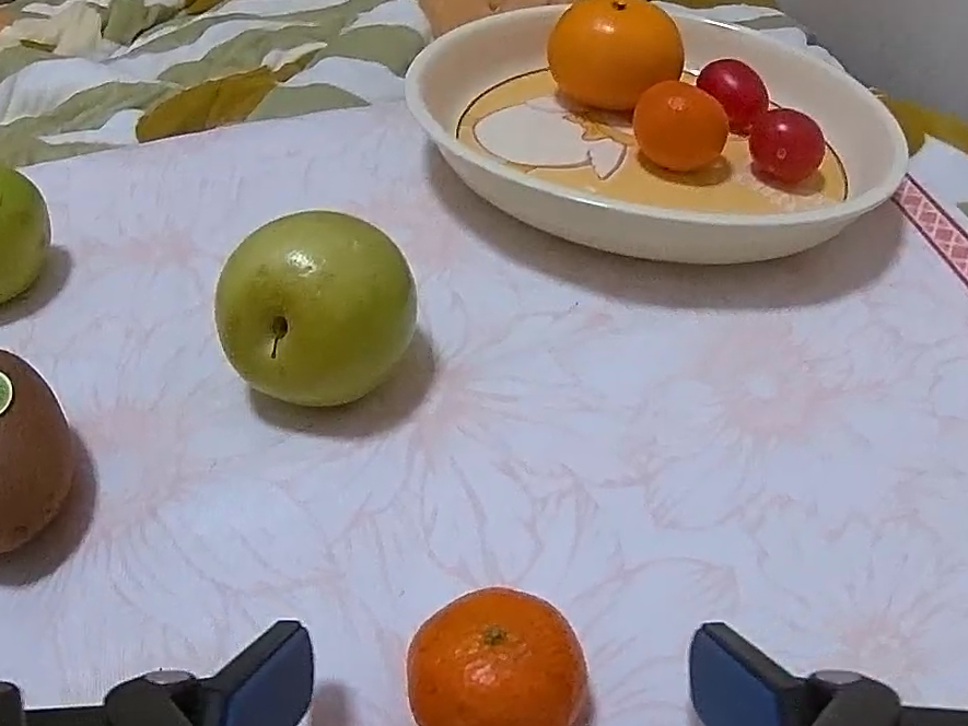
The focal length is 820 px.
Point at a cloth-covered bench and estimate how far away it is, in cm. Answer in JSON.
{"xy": [704, 447], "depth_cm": 22.2}
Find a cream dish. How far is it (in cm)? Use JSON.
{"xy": [860, 201], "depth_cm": 24.7}
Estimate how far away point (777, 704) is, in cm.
10.3
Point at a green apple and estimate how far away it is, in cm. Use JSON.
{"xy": [314, 306], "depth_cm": 19.8}
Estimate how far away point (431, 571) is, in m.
0.20
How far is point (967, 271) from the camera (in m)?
0.28
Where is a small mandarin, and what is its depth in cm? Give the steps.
Position in the image: (494, 674)
Edge pixels: (407, 685), (587, 675)
Size in pixels = √((587 − 407)² + (685 − 675)²) = 180 px
Real size ≈ 3.3 cm
Depth = focal length × real size / size in pixels = 820 × 3.3 / 180 = 15.0 cm
